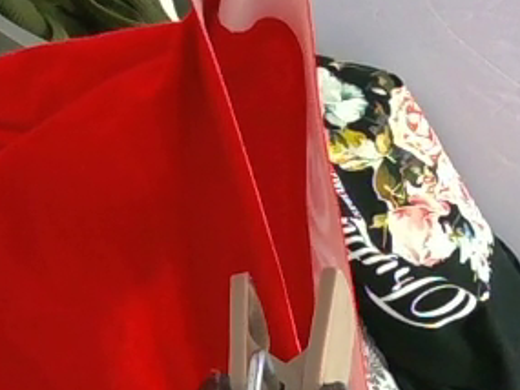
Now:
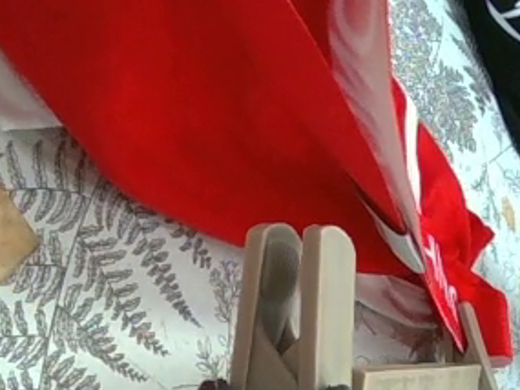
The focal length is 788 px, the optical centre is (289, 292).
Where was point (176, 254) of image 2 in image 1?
out of view
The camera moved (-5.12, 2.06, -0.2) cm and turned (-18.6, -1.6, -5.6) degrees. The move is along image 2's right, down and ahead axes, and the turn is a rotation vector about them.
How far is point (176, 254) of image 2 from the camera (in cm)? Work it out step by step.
Same point in image 1: out of view, so can't triangulate
Depth ≈ 25.7 cm
